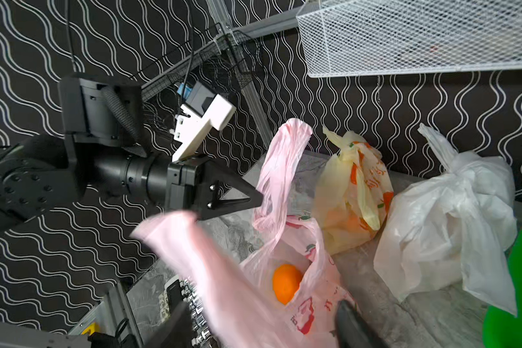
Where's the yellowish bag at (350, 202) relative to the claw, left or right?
right
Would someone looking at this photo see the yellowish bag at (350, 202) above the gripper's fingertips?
yes
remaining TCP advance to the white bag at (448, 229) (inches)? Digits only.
8.3
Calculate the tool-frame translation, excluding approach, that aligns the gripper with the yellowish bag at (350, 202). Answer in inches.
right: 6.9 / down: 5.3
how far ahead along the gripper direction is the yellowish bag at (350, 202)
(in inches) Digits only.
13.1
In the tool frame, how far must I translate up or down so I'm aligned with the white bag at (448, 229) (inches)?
down: 4.3
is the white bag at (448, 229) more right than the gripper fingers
yes
